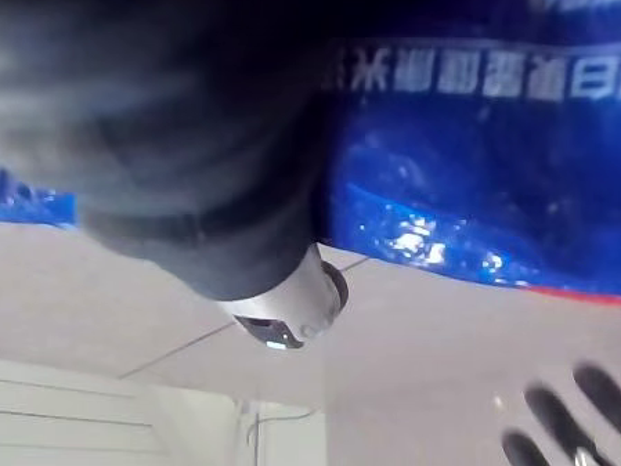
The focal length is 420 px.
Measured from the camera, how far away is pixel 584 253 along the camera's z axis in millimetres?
69

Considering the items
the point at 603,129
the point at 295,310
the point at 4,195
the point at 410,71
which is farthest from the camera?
the point at 4,195

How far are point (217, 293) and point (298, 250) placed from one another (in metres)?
0.02

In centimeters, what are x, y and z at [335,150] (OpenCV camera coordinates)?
(0.5, -1.6, 8.3)

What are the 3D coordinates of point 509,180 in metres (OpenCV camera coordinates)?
(0.033, -0.009, 0.071)

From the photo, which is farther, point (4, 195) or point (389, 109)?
point (4, 195)

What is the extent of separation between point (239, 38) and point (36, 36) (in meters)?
0.03

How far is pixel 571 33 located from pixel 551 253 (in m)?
0.04

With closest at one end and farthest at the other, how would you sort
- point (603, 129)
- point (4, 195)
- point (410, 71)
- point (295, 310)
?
1. point (603, 129)
2. point (410, 71)
3. point (295, 310)
4. point (4, 195)

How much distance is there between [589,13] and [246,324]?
96mm

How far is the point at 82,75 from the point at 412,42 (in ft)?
0.23

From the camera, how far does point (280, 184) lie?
0.08 meters

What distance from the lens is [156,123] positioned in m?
0.07

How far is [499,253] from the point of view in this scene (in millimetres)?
77

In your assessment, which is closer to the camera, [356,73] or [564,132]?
[564,132]

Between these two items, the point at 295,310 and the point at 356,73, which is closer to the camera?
the point at 356,73

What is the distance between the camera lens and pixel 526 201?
0.07 meters

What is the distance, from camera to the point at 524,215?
0.234ft

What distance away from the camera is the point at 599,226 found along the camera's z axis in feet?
0.22

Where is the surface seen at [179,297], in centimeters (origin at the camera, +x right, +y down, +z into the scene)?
(-20.1, 9.9, 62.8)

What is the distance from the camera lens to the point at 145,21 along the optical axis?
66mm

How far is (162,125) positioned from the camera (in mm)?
70
